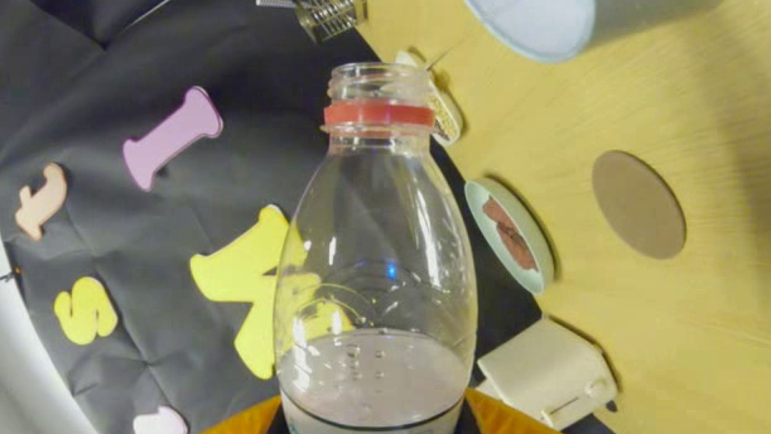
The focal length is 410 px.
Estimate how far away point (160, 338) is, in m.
0.93
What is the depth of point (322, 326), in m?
0.10
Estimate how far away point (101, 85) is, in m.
0.89
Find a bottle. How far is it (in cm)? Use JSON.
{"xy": [379, 276], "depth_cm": 10.0}
